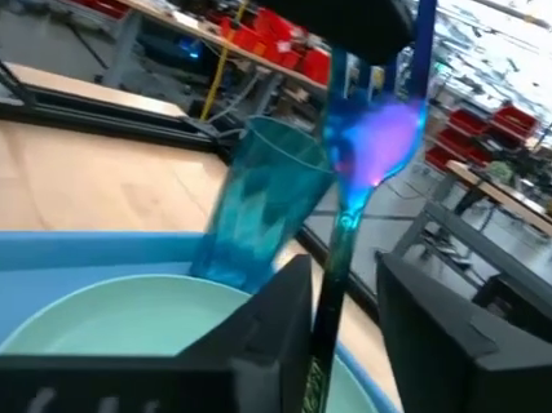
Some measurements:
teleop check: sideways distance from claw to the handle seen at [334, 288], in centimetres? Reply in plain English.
Approximately 0.4 centimetres to the left.
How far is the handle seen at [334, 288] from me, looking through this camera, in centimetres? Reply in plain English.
Roughly 9.5 centimetres.
